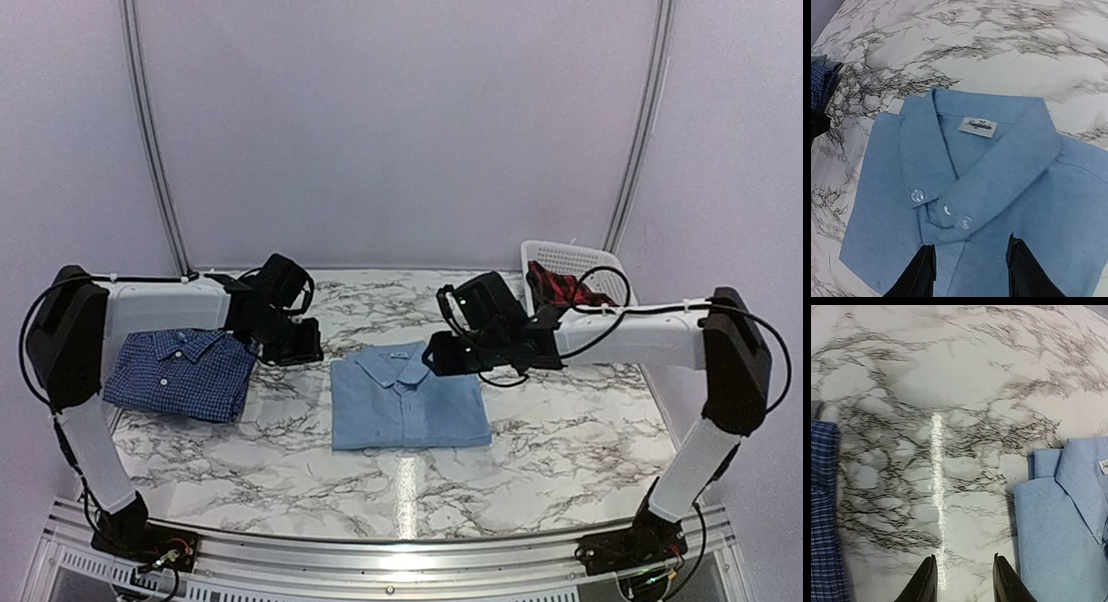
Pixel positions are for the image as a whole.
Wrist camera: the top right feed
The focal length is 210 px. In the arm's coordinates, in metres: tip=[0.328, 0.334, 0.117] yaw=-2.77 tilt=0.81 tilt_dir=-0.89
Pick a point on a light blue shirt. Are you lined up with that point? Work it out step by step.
Light blue shirt: pixel (981, 154)
Going straight down, the gripper lands at: (996, 235)
Offset right in the picture ≈ -0.010 m
Offset up in the picture ≈ 0.071 m
Picture right, in the arm's axes = (cos(yaw), sin(yaw)) = (cos(-2.77), sin(-2.77)) = (-0.932, -0.363)
Picture up, in the arm's axes = (-sin(yaw), cos(yaw)) = (0.363, -0.932)
Move = offset right × picture right + offset up × picture up = -0.010 × (-0.932, -0.363) + 0.071 × (0.363, -0.932) = (0.035, -0.063) m
Goal = tip + move = (0.328, 0.334) + (0.035, -0.063) = (0.363, 0.271) m
Length of the move = √(0.035² + (-0.063)²) = 0.072 m
Lined up (within 0.02 m)? 0.072 ≥ 0.02, so no
